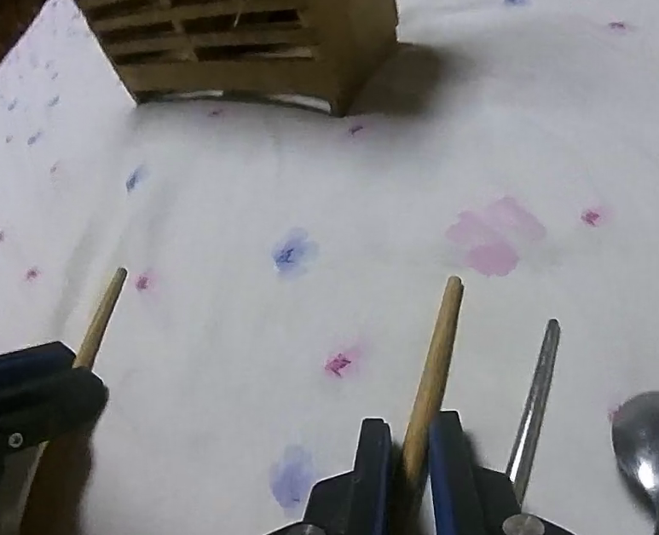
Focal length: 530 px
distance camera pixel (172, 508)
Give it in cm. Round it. 14 cm
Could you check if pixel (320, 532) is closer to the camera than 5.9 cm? No
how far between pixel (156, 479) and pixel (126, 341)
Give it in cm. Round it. 6 cm
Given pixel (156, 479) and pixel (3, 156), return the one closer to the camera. Pixel (156, 479)
